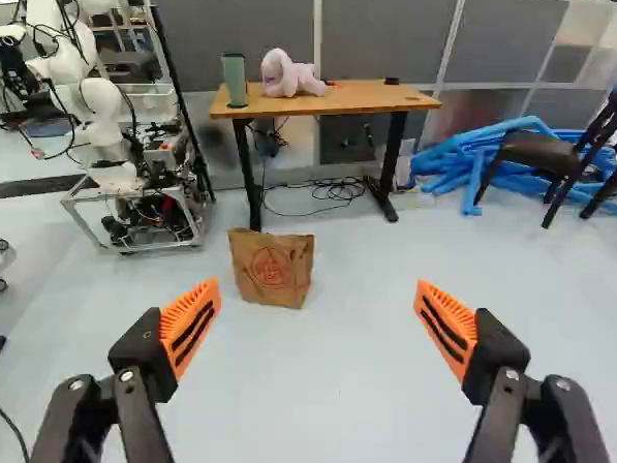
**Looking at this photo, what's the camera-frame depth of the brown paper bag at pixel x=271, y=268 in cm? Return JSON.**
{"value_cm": 108}

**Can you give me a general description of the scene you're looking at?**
You're looking across a pale floor in what looks like a lab or workshop, with your two orange-tipped gripper fingers in the foreground. A table with a wooden-looking top and dark legs stands against the far wall, with a few items on it and loose cables beneath. White robotic equipment on a metal frame is to the left, and a pile of blue tubing lies near dark seating on the right.

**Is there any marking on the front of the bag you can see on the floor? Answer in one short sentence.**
Yes, it has a reddish printed logo on its front.

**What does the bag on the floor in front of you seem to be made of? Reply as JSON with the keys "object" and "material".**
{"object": "bag", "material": "paper"}

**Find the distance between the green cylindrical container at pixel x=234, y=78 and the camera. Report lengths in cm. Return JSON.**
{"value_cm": 106}

